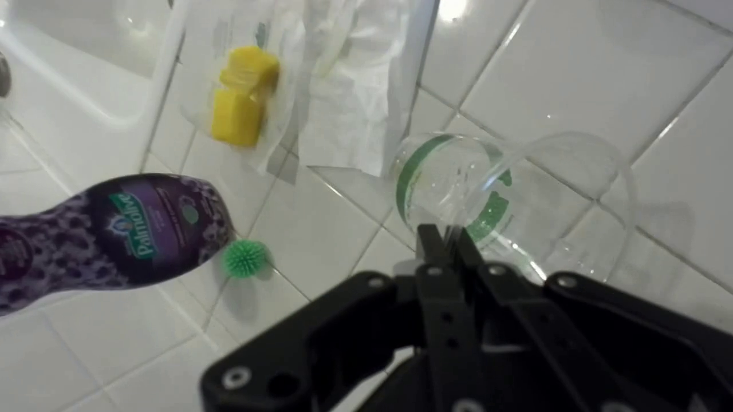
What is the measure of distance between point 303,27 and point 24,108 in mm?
511

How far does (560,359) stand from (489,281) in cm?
4.0

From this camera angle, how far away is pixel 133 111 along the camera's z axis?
19.16 inches

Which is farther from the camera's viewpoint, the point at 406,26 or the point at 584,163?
the point at 406,26

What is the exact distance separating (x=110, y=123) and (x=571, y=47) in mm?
503

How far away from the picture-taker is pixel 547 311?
3.94 inches

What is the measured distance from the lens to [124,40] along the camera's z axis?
73.0 centimetres

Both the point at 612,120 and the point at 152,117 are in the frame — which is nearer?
the point at 612,120

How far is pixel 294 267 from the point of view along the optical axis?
41.1 cm

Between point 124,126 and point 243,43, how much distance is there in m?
0.216

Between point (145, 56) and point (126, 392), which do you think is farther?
point (145, 56)

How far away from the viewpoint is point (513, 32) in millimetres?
281

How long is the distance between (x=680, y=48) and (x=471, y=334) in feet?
0.810

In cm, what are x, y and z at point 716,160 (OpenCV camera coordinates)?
(20.1, -2.7, 24.3)

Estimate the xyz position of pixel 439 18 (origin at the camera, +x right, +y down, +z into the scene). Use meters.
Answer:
(0.051, -0.135, 0.301)

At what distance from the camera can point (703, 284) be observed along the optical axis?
257 mm

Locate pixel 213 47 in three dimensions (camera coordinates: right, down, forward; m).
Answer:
(-0.139, -0.143, 0.377)

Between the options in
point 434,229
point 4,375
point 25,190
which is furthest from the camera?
point 25,190

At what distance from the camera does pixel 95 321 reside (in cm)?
47.6

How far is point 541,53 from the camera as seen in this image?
0.275 metres

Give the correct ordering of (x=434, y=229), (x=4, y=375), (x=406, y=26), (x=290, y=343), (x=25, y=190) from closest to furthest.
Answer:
(x=290, y=343)
(x=434, y=229)
(x=406, y=26)
(x=4, y=375)
(x=25, y=190)

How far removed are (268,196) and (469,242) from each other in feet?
0.961

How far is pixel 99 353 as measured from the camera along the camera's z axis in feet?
1.476
